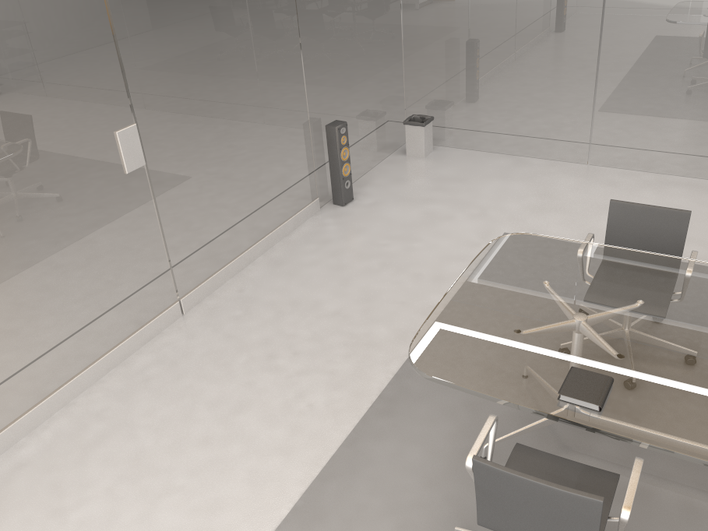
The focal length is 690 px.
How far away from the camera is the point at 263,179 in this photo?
511 cm

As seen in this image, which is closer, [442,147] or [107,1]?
[107,1]

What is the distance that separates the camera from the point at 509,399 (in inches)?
103

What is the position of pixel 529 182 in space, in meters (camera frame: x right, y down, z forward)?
(1.54, -0.73, 6.04)

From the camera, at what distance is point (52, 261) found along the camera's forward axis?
3658 millimetres

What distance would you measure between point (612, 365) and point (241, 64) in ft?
10.3

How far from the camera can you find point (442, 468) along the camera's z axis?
3.28 m

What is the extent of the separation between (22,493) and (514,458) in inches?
92.3

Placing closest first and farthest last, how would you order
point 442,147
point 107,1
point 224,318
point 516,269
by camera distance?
point 516,269 < point 107,1 < point 224,318 < point 442,147

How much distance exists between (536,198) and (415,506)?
3.35 metres

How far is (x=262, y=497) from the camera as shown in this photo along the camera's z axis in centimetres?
323

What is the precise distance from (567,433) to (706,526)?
727 millimetres

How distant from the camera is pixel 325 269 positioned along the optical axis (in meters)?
4.99

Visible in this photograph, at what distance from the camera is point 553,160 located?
643 cm

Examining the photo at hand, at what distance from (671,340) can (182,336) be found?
9.42ft

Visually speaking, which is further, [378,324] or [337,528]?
[378,324]

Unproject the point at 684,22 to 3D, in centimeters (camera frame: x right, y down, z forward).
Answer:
(259, -191, 535)

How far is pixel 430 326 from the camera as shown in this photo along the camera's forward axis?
3047 millimetres

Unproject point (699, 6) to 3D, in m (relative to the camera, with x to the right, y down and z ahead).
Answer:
(2.67, -2.00, 5.24)

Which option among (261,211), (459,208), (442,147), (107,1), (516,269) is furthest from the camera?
(442,147)

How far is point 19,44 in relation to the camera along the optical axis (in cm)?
327

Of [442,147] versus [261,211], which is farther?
[442,147]

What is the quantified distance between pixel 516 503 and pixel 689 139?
4531 millimetres
